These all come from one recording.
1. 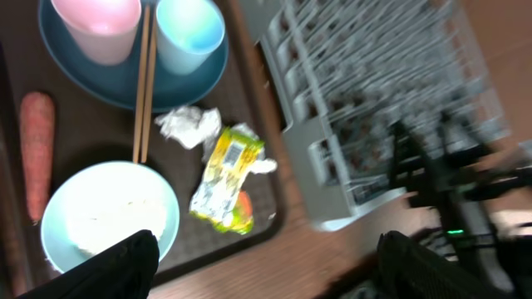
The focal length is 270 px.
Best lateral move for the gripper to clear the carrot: right.
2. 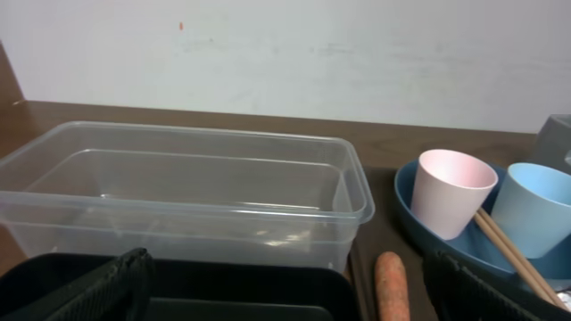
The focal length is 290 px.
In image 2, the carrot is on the right.
